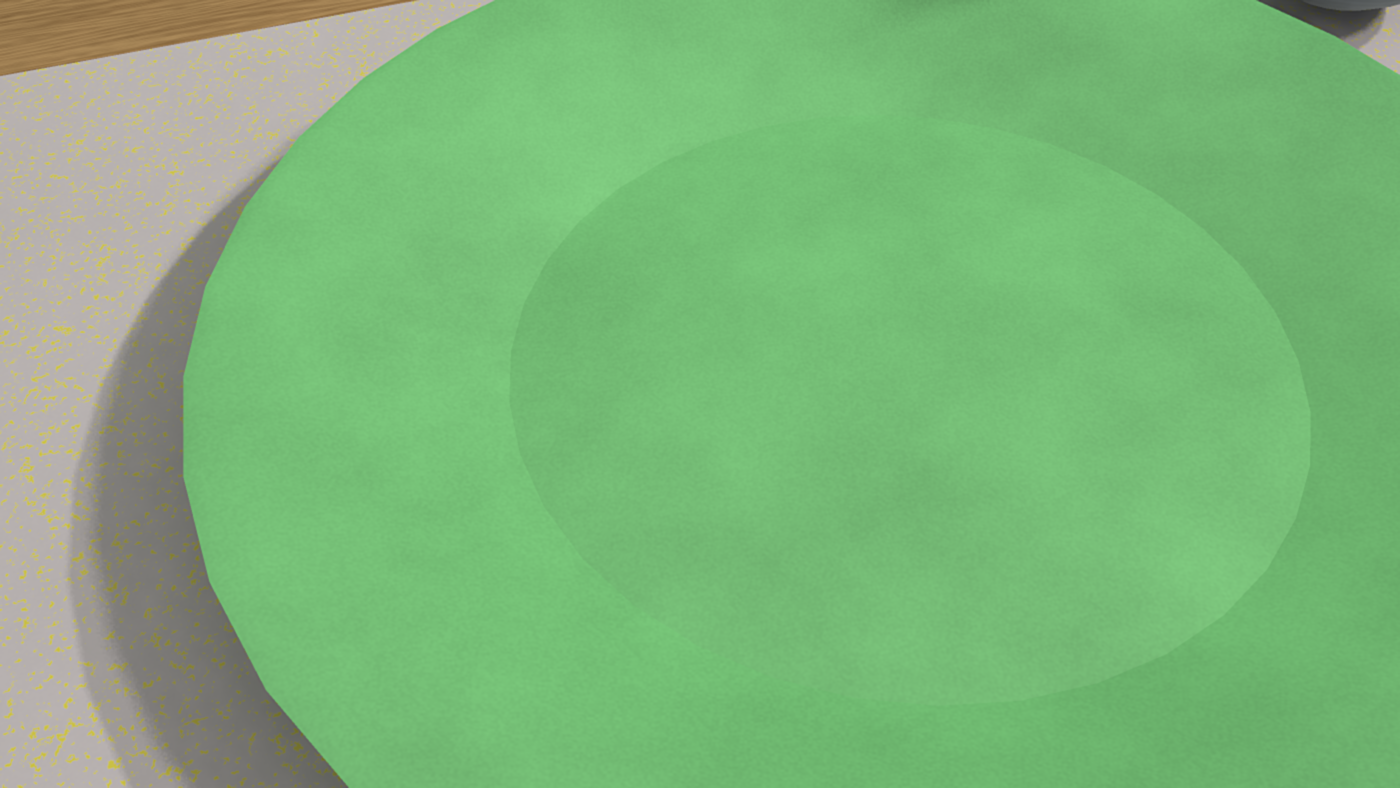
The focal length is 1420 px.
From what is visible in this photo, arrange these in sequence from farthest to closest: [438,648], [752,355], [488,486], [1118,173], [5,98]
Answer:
[5,98], [1118,173], [752,355], [488,486], [438,648]

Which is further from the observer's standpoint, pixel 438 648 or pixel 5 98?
pixel 5 98

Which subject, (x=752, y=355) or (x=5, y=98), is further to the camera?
(x=5, y=98)

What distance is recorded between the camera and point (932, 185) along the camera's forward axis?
315mm

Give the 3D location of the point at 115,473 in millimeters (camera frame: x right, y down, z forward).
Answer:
(-110, 15, 267)

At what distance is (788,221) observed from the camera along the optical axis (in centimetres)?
30.7

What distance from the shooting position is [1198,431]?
0.267 m

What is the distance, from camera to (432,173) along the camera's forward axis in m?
0.304

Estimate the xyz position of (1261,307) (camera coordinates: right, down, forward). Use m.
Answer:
(0.114, -0.018, 0.288)

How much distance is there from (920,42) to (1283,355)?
116 mm

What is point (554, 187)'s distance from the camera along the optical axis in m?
0.311

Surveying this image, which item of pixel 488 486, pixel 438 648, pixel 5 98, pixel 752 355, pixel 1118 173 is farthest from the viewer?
pixel 5 98

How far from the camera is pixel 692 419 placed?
269 millimetres

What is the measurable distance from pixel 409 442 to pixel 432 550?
26mm

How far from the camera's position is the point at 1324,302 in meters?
0.285

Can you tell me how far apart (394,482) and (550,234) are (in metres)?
0.076

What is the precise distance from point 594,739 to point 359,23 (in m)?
0.222

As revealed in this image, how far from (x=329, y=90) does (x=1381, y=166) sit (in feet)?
0.790

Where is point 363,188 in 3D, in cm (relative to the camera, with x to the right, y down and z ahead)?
(-7.0, -4.3, 29.7)

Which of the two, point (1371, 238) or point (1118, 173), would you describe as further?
point (1118, 173)

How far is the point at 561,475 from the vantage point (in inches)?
10.25

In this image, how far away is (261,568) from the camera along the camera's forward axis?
229 mm

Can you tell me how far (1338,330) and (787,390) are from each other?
110 millimetres
